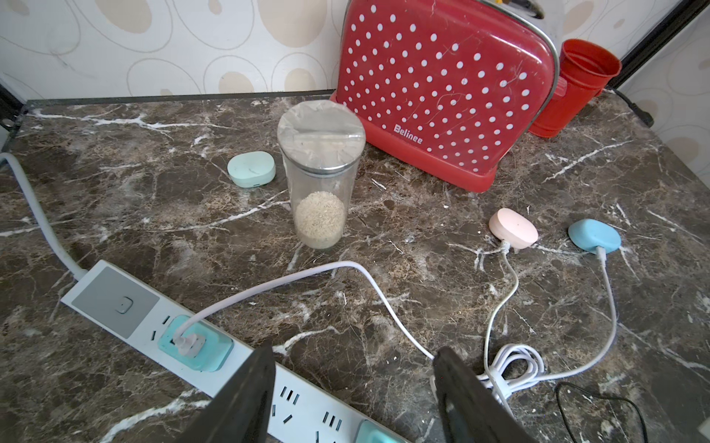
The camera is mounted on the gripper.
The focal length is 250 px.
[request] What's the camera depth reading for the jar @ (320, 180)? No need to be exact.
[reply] 190 millimetres.
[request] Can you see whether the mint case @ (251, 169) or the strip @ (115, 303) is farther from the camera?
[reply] The mint case.
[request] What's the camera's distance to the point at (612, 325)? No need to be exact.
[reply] 311 millimetres.
